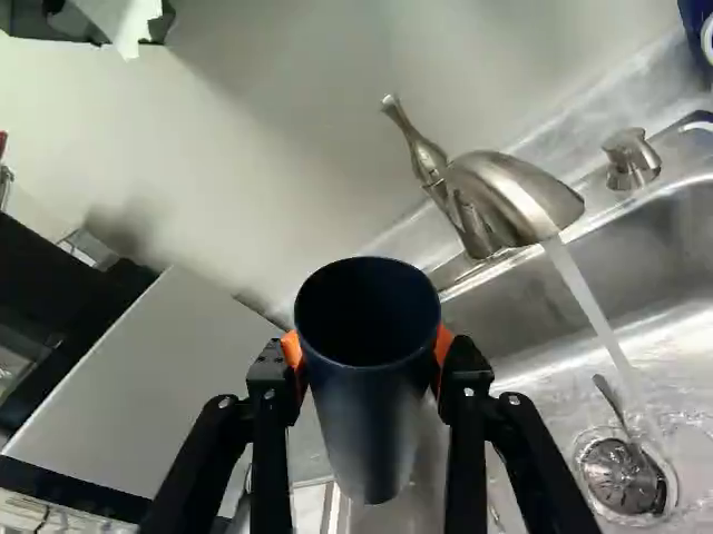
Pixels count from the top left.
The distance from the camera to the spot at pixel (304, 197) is 497 millimeters.
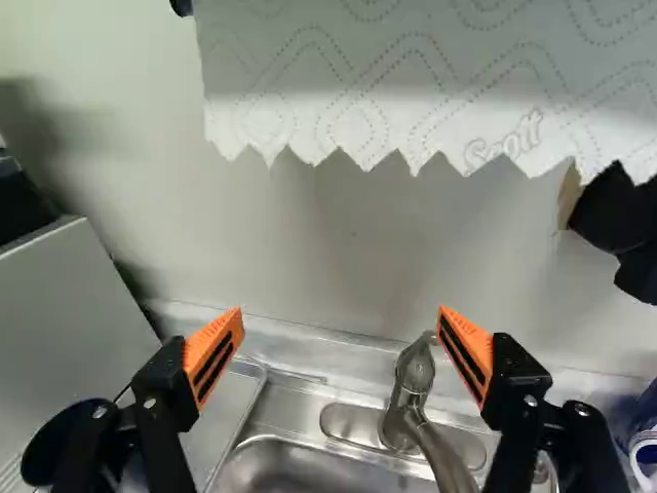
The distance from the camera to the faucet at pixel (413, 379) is 300 millimeters.
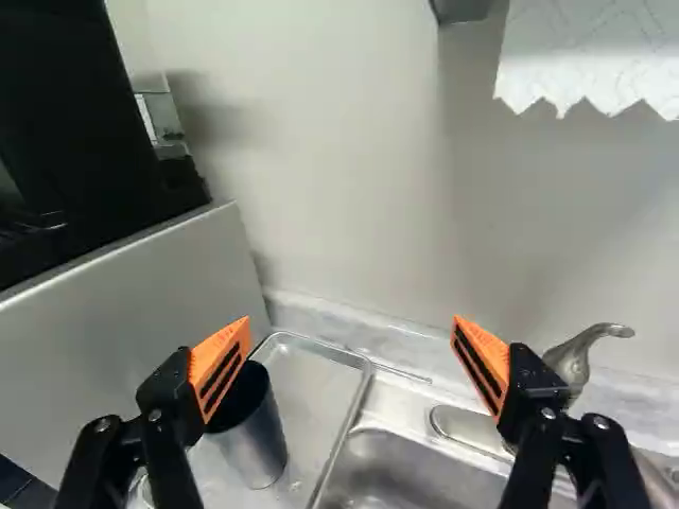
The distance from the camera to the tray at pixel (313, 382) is 485 millimeters.
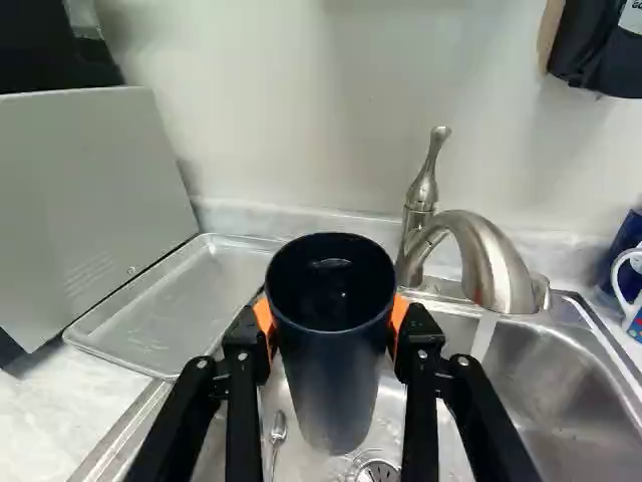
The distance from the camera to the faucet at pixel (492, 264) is 191 millimeters.
